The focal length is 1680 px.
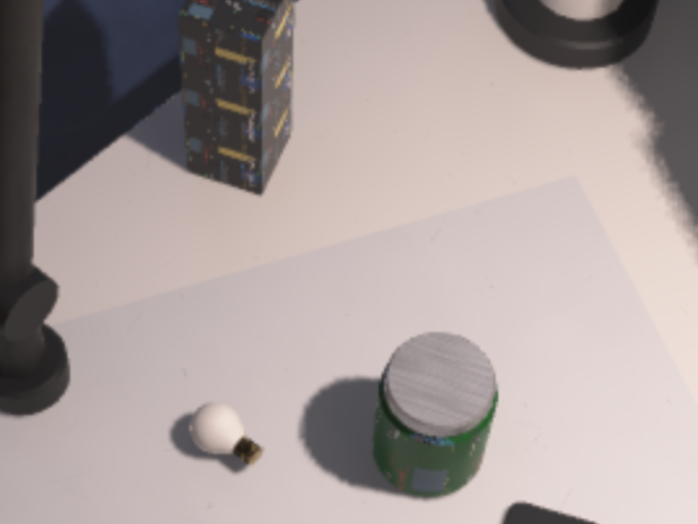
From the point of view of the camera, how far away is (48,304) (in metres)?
1.188

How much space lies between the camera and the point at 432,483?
4.027 feet

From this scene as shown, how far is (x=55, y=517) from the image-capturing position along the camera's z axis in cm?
123.2

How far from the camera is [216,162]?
137.8 cm

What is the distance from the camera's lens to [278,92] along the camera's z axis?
1337 mm

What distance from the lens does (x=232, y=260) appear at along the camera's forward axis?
1.361m

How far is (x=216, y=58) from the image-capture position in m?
1.267

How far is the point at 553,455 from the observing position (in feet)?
4.193

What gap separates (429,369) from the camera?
3.887 ft
